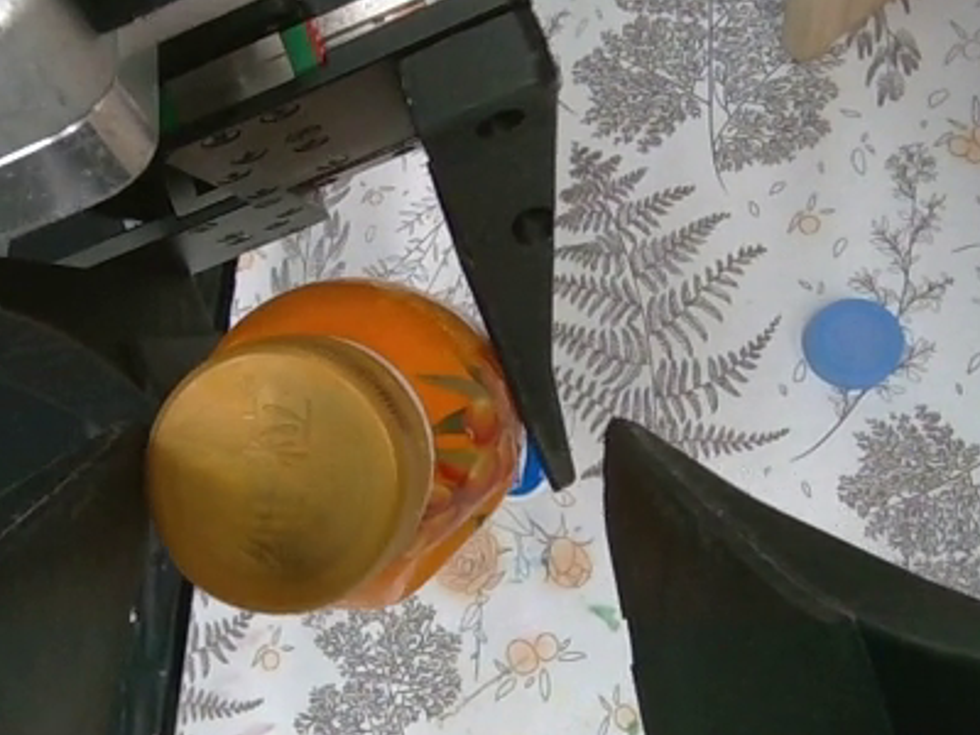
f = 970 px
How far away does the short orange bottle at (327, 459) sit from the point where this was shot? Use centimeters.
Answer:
13.1 centimeters
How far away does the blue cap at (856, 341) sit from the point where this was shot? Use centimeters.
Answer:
35.4 centimeters
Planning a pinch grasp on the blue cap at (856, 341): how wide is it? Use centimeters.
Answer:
3.4 centimeters
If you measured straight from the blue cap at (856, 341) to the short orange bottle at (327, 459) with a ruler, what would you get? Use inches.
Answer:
11.3 inches
